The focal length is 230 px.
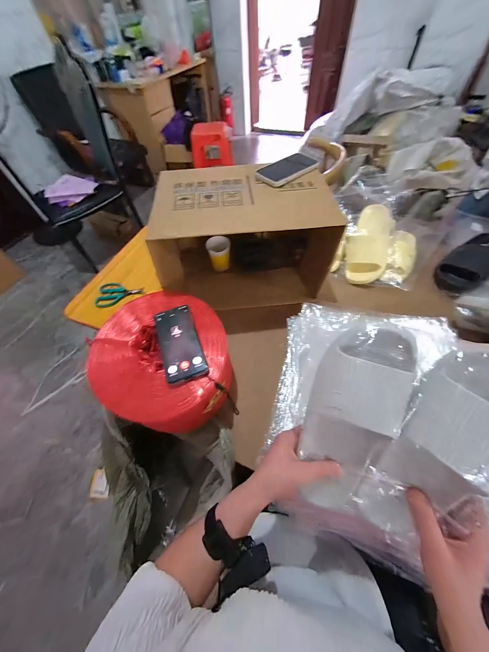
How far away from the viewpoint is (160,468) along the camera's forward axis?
2.636ft

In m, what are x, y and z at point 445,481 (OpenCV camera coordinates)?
(0.241, 0.186, 0.275)

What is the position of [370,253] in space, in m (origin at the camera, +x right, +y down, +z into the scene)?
(0.384, -0.219, 0.699)

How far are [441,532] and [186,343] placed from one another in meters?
0.445

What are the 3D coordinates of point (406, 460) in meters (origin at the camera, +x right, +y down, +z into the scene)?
(0.212, 0.175, 0.301)

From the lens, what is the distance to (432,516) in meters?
0.279

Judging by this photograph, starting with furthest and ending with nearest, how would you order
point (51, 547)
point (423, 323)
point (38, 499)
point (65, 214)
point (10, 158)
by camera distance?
point (10, 158)
point (65, 214)
point (38, 499)
point (51, 547)
point (423, 323)

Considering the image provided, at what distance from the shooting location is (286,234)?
30.25 inches

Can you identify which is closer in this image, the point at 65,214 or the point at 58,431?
the point at 58,431

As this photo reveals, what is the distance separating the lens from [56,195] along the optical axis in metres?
1.581

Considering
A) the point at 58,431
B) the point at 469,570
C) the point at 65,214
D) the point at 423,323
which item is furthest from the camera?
the point at 65,214

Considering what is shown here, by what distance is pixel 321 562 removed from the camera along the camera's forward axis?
1.559 feet

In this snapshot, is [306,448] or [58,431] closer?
[306,448]

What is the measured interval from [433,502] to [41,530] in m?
1.436

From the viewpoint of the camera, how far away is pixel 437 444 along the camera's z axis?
0.245m

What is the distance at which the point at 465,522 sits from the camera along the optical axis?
26.2cm

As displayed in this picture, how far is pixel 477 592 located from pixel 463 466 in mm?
157

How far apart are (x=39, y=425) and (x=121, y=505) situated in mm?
890

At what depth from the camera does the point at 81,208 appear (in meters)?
1.711

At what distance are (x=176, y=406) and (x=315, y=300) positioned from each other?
17.08 inches

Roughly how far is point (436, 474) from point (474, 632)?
156 millimetres

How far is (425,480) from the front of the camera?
0.289 meters

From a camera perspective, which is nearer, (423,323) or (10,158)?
(423,323)
